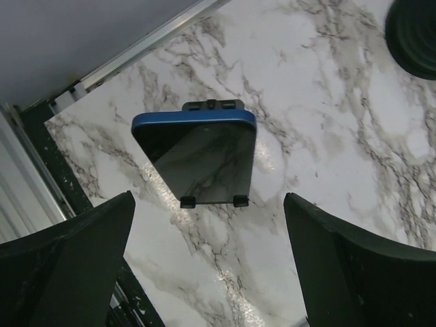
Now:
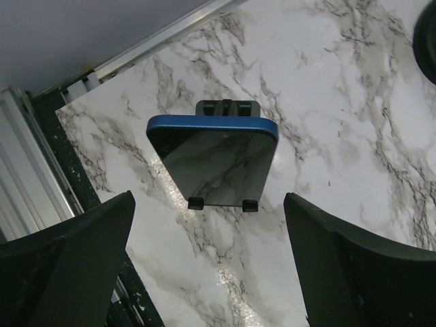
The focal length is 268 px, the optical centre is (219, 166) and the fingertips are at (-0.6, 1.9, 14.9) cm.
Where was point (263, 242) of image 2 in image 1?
[256, 237]
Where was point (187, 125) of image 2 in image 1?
[170, 121]
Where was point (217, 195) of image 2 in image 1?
[209, 193]
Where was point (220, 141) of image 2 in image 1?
[209, 142]
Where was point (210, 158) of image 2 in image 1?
[200, 159]
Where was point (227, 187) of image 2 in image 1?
[218, 186]
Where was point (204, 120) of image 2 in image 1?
[186, 115]
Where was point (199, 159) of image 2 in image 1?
[190, 160]
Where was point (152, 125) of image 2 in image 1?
[137, 123]
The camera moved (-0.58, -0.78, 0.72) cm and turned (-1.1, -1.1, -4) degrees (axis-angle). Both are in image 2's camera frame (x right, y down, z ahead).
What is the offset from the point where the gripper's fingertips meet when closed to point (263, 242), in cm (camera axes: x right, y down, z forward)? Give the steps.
In image 1: (256, 237)
Lens distortion: small
Without the rotation = (256, 237) rotated by (1.1, 1.1, 4) degrees = (256, 234)
Shift in y = 234 - 242 = -8 px, too small to triangulate
Estimated depth ≈ 29.5 cm
Right of the camera = (x - centre x) · depth / focal length = (263 - 219) · 29.5 / 268 = 4.8 cm
Down from the camera = (y - centre y) · depth / focal length = (242 - 166) · 29.5 / 268 = 8.4 cm
Offset = (right, down, depth) - fingertips = (4.8, 8.4, 29.5) - (-0.6, 1.9, 14.9) = (5.4, 6.5, 14.6) cm
Would the fingertips close on that exact spot? no
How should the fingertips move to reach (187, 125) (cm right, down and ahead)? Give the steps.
In image 1: (170, 121)
Lens distortion: small
Without the rotation = (170, 121) rotated by (1.1, 1.1, 4) degrees = (179, 113)
Shift in y = 113 - 125 = -12 px
Pixels from centre = 113 - 166 = -53 px
Depth = (focal length · move down - pixels from centre · move ahead) / shift = (268 · (-0.78) - (-53) · 0.72) / (-12) = (-209.04 - (-38.16)) / (-12) = -170.88 / (-12) = 14.2 cm
Right of the camera = (x - centre x) · depth / focal length = (187 - 219) · 14.2 / 268 = -1.7 cm
Down from the camera = (y - centre y) · depth / focal length = (125 - 166) · 14.2 / 268 = -2.2 cm
Offset = (right, down, depth) - fingertips = (-1.7, -2.2, 14.2) - (-0.6, 1.9, 14.9) = (-1.1, -4.1, -0.7) cm
Would the fingertips close on that exact spot? no
